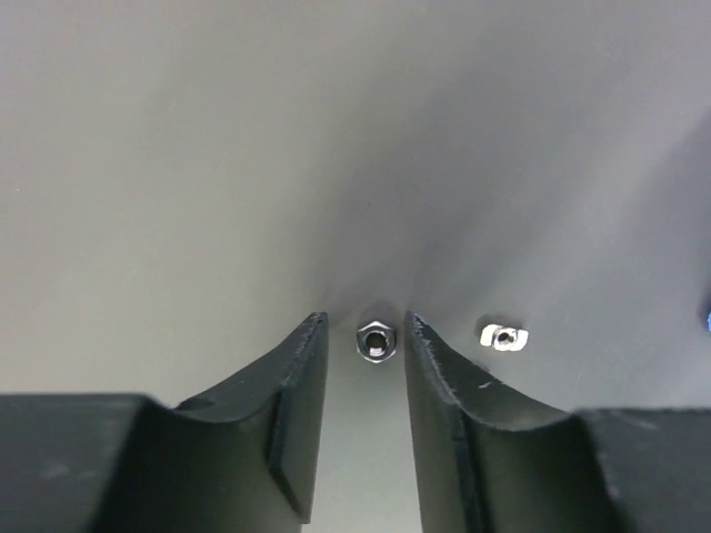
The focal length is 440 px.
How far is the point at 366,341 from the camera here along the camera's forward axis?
0.152 m

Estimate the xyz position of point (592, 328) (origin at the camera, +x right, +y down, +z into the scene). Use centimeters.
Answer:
(8.0, 2.1, 14.8)

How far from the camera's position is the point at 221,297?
154 millimetres

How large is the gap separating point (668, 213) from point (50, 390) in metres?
0.229

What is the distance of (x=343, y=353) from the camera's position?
154 mm

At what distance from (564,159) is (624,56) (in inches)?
1.42

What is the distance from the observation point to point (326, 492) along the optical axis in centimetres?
16.2

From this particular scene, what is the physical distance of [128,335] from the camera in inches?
6.22

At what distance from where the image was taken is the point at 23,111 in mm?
149

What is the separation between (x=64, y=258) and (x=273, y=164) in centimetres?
8.4

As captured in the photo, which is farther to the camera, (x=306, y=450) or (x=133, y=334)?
(x=133, y=334)

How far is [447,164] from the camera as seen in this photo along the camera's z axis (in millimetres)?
143

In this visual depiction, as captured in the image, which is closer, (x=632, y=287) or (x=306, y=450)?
(x=306, y=450)

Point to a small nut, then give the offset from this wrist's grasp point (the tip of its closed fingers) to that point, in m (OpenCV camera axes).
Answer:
(377, 341), offset (0.005, 0.007, 0.003)

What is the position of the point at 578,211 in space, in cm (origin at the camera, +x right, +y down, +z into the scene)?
(7.2, -1.8, 14.3)

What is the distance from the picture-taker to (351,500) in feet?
0.533

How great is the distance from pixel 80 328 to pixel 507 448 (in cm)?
16.6
